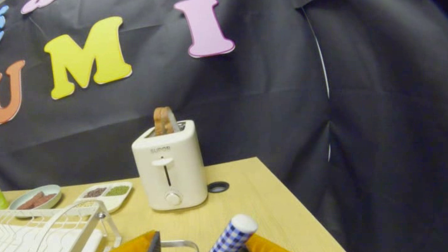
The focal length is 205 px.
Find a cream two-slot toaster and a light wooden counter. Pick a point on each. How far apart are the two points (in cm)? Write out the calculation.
Cream two-slot toaster: at (170, 169), depth ≈ 35.9 cm
Light wooden counter: at (272, 216), depth ≈ 30.9 cm
Offset across the image ≈ 19.4 cm
Depth offset = 35.9 - 30.9 = 5.0 cm
Distance = sqrt(offset across the image^2 + depth offset^2) = sqrt(19.4^2 + 5.0^2) = 20.0 cm
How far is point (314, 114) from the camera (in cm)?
67.4
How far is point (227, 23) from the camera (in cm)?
58.7
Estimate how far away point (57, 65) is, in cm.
58.6
